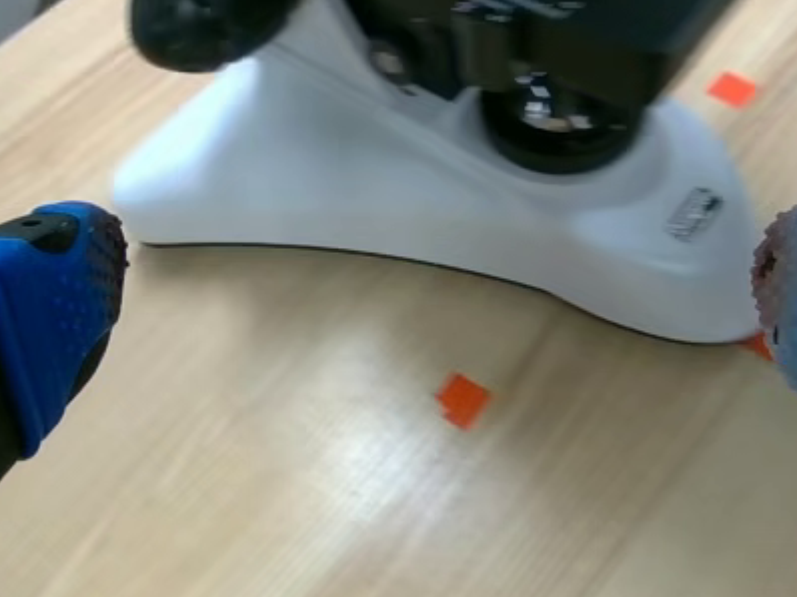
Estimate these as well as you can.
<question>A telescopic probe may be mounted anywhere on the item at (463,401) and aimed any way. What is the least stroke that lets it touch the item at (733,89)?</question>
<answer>19.5 cm</answer>
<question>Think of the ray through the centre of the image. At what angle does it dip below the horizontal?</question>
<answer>59°</answer>
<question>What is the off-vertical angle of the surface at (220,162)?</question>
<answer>64°</answer>
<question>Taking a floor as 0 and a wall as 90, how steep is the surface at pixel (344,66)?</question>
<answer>80°</answer>
